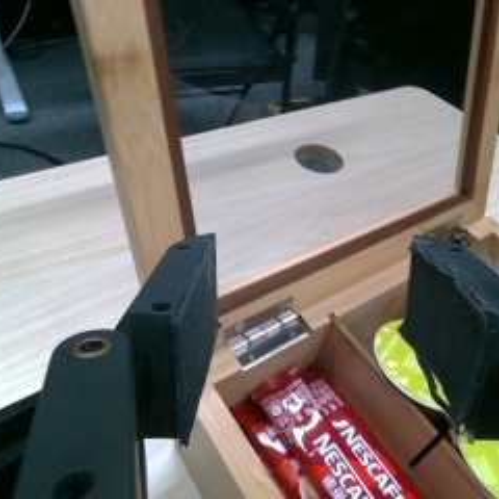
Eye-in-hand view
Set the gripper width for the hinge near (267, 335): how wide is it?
18 mm
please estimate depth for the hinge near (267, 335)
207 mm
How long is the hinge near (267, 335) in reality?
37 mm
